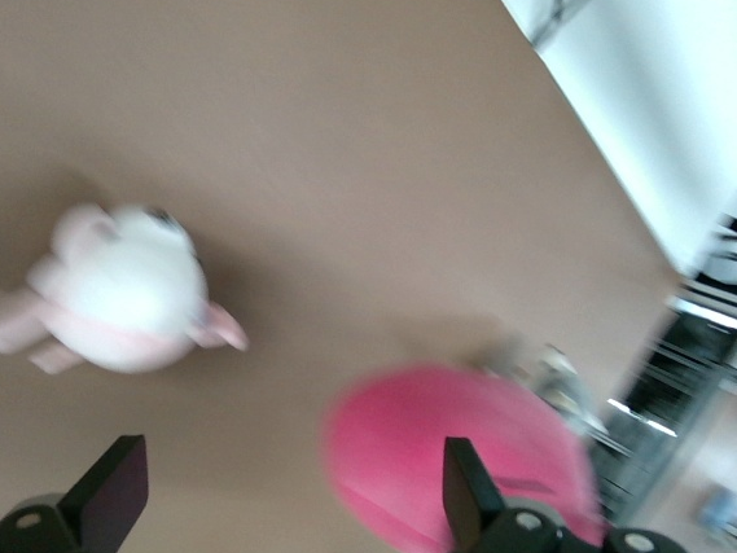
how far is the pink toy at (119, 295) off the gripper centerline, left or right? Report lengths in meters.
left by 0.119
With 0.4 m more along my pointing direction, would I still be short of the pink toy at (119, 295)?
Nope.
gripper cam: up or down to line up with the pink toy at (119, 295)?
up
